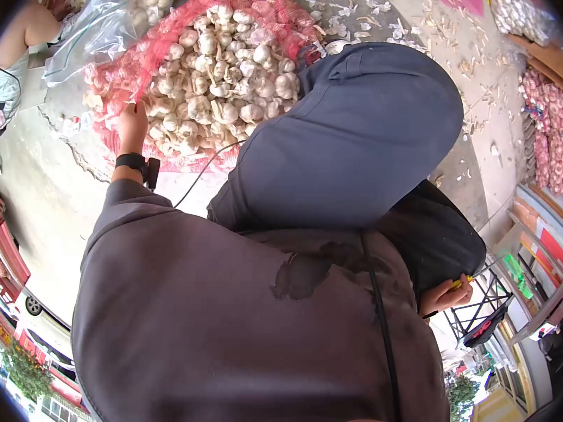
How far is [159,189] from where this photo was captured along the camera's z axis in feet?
2.284

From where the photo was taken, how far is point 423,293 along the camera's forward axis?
0.348 m

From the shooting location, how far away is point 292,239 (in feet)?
0.823

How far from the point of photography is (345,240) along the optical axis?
250 millimetres

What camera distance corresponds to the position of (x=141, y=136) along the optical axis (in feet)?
1.074

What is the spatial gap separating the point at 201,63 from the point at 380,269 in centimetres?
55.6

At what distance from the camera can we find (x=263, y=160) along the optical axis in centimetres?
25.8

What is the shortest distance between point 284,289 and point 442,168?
37.15 inches

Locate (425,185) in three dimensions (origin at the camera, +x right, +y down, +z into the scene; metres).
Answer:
(0.430, -0.075, 0.542)

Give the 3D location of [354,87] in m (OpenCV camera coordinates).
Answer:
(0.076, -0.130, 0.191)

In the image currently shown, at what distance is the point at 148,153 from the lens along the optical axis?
48.2 centimetres

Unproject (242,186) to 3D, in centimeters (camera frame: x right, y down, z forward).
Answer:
(-5.3, -3.3, 28.7)

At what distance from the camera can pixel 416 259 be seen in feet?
1.175

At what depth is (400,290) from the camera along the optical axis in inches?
9.01
